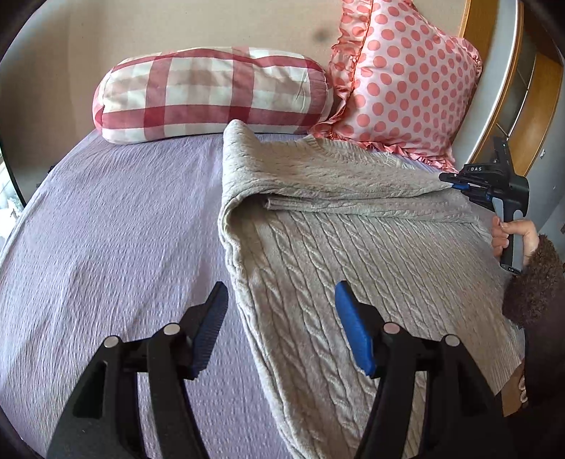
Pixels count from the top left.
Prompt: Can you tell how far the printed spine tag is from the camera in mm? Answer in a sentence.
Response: I'd need a view that shows the printed spine tag, and this one doesn't.

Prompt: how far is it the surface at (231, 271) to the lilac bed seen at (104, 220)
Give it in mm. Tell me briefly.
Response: About 158 millimetres apart.

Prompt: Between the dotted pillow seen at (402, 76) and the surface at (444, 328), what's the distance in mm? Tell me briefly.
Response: Roughly 467 millimetres.

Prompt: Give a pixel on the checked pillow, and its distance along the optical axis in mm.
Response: (211, 94), 279 millimetres

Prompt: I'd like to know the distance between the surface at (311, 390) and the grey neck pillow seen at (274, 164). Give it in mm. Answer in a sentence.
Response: I can't answer that: there isn't a grey neck pillow in the photo.

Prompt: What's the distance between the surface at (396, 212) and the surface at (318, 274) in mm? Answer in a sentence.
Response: That's roughly 158 millimetres.

